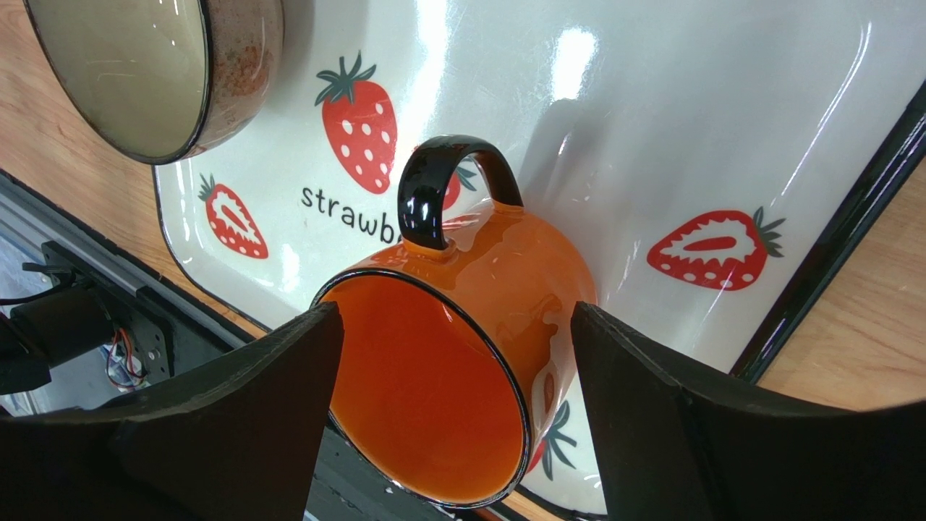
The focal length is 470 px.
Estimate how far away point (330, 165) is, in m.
0.25
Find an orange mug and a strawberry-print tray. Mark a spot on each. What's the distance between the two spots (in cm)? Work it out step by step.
Orange mug: at (458, 301), depth ≈ 12.6 cm
Strawberry-print tray: at (689, 120), depth ≈ 15.6 cm
Difference across the image ≈ 9.7 cm
Depth difference = 15.6 - 12.6 = 3.0 cm
Straight-line distance = √(difference across the image² + depth difference²) = √(9.7² + 3.0²) = 10.2 cm
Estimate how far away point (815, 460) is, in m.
0.05
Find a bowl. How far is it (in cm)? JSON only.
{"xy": [165, 64], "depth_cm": 24.3}
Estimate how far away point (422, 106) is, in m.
0.21
